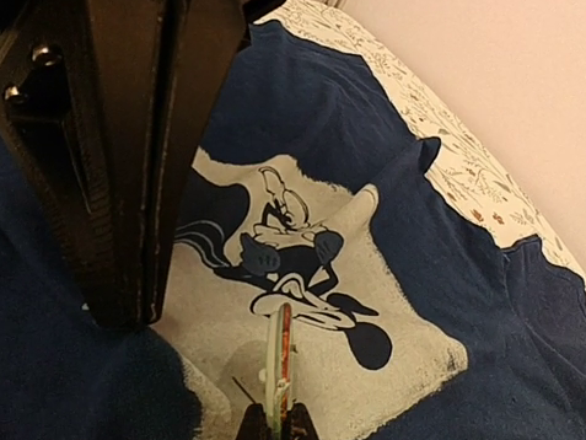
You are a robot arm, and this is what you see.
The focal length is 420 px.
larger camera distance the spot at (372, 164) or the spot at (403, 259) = spot at (372, 164)
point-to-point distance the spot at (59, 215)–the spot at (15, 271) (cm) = 7.3
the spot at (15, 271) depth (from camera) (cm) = 13.6
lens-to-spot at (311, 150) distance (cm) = 29.6
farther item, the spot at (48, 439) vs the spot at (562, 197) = spot at (562, 197)
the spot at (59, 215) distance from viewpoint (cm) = 8.9
